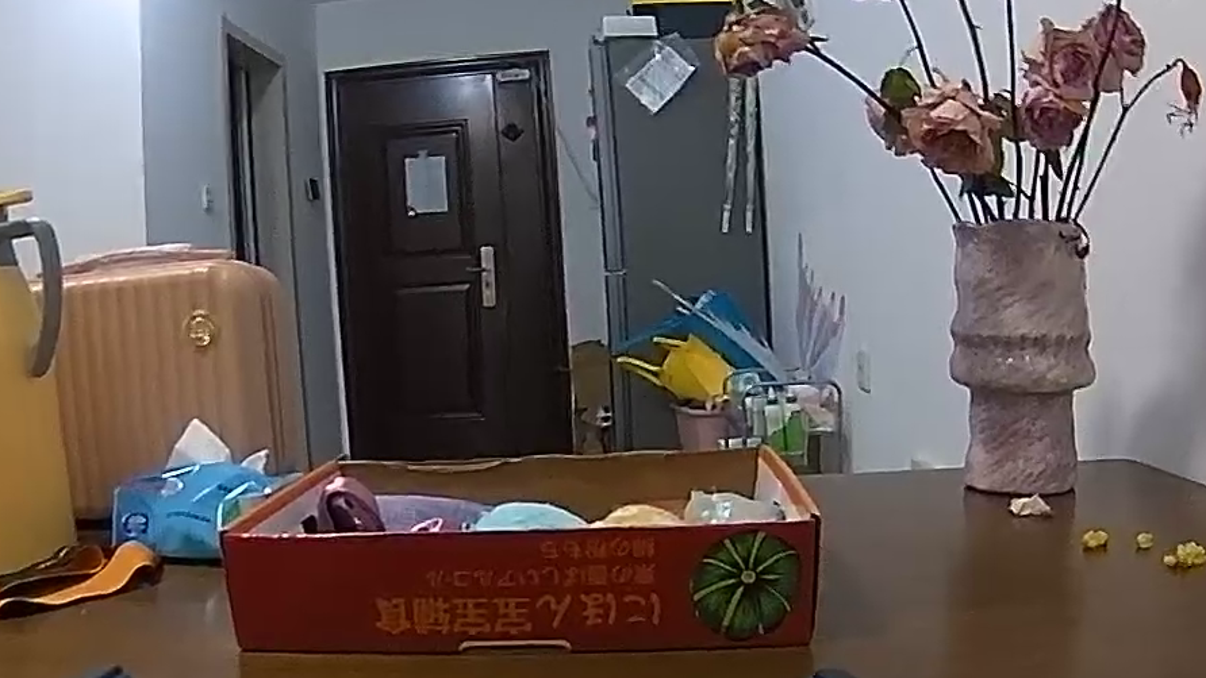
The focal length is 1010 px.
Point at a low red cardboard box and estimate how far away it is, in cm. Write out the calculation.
Location: (522, 586)
Edges: (223, 566), (822, 547)
Span in pixels = sqrt((822 - 223)**2 + (566 - 547)**2) = 599 px
Actual span ~ 32.7 cm
Distance from the camera = focal length * actual span / span in pixels = 1010 * 32.7 / 599 = 55.1 cm
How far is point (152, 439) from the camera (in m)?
0.877
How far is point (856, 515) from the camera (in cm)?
77.7
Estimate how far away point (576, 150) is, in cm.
495.7
